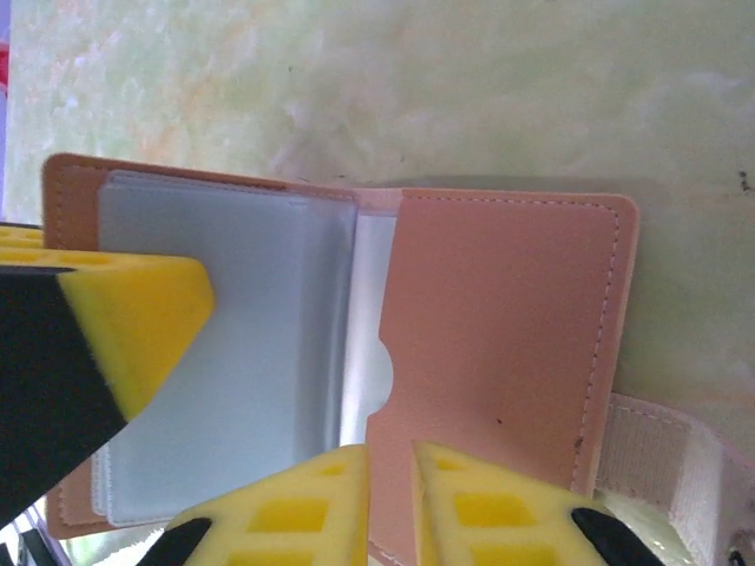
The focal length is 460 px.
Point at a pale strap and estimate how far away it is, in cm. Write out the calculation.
Position in the image: (664, 460)
Edge pixels: (651, 504), (709, 428)
Apparent size = √((709 - 651)² + (504 - 428)²) = 96 px
Actual size ≈ 2.0 cm
Distance from the camera = focal length × actual size / apparent size = 460 × 2.0 / 96 = 9.6 cm
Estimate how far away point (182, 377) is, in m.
0.12
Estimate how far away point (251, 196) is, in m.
0.12
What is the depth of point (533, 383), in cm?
10.2
